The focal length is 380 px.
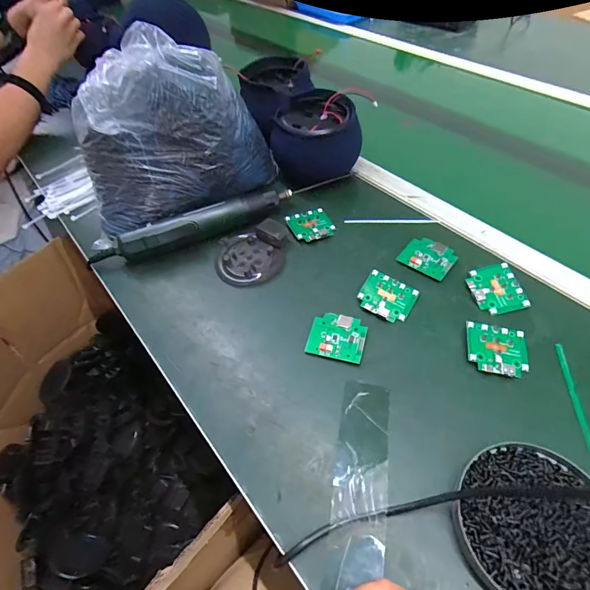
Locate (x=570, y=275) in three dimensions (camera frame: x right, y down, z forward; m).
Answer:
(0.335, -0.024, 0.456)

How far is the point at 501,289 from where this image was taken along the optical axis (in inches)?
16.98

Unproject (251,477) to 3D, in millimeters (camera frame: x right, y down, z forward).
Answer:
(-39, 161, 332)

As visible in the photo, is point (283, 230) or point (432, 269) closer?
point (432, 269)

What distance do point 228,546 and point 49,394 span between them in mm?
627

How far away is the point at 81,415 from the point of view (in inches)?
33.77

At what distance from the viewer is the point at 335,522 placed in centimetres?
30.0

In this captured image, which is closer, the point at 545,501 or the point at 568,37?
the point at 545,501

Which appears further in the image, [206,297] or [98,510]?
[98,510]

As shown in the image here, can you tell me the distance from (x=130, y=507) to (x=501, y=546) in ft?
2.53

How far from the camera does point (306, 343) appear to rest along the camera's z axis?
1.336ft

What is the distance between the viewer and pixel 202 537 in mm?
394

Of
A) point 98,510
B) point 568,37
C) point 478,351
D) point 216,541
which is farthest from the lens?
point 568,37

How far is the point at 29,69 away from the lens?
0.72 meters

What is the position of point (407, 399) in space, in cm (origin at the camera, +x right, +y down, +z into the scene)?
(11.0, 10.2, 36.7)

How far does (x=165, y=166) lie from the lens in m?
0.49

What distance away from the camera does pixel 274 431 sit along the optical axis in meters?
0.36

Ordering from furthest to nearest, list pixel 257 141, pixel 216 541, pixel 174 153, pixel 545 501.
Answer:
pixel 257 141
pixel 174 153
pixel 216 541
pixel 545 501

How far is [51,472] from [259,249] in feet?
2.33

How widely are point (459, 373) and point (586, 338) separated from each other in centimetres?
14.3

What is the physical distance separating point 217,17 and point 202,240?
60.02 inches

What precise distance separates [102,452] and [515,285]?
2.888 ft

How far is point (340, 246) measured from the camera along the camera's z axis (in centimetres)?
51.3
